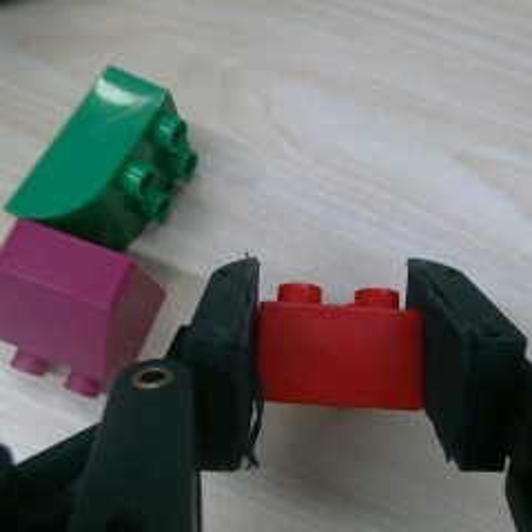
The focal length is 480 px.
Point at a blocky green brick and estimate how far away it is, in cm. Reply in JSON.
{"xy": [94, 191], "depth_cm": 11.9}
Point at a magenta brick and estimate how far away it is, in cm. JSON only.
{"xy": [78, 298], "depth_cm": 11.0}
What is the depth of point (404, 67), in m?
0.168
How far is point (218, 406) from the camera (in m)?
0.075
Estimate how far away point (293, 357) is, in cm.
9.1
